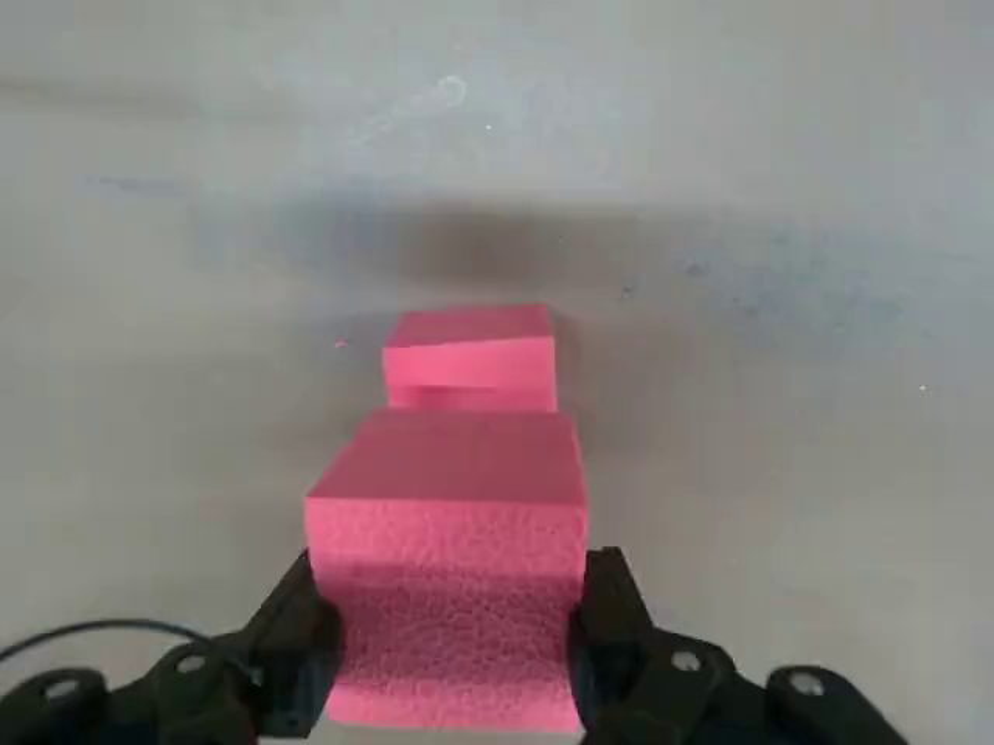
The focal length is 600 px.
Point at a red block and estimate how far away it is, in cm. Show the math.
Pixel: (446, 519)
Opposite edges: (314, 567), (583, 573)
Span in the image = √((583 - 314)² + (573 - 567)²) = 269 px
Physical span ≈ 5.4 cm
Depth = focal length · physical span / span in the image = 600 · 5.4 / 269 = 12.0 cm
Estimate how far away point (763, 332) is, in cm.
27.7
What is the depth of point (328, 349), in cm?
27.5
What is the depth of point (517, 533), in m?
0.12
